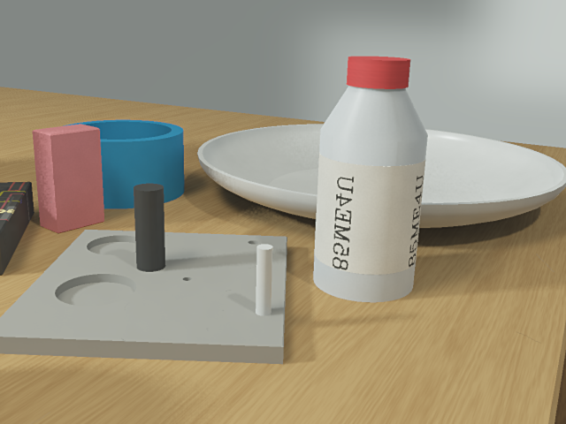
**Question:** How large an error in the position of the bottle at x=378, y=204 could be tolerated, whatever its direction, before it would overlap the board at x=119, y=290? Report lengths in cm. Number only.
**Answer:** 1.5

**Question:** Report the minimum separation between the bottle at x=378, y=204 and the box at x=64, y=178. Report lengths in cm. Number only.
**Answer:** 15.6

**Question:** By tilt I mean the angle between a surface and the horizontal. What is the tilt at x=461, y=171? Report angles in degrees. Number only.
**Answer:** 19

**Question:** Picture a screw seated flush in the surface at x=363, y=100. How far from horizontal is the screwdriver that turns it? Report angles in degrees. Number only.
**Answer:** 30

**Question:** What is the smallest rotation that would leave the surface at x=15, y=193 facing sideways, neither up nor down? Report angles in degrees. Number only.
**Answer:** 90

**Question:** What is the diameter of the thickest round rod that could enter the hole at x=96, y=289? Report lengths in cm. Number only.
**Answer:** 3.7

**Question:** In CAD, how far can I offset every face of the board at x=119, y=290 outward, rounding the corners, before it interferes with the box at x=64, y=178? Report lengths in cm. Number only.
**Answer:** 2.4

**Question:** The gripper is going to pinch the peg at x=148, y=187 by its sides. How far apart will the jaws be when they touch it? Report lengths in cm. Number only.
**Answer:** 1.5

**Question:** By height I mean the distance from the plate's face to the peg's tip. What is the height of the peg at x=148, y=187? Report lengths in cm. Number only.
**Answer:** 4.3

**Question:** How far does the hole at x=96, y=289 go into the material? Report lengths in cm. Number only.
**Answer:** 0.5

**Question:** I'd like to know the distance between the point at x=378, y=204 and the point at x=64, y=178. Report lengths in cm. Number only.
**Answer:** 20.2

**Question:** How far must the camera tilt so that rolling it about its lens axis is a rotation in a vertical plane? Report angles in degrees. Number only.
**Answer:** 17

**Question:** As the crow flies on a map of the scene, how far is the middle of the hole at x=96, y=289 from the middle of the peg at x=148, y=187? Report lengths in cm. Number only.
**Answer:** 3.6

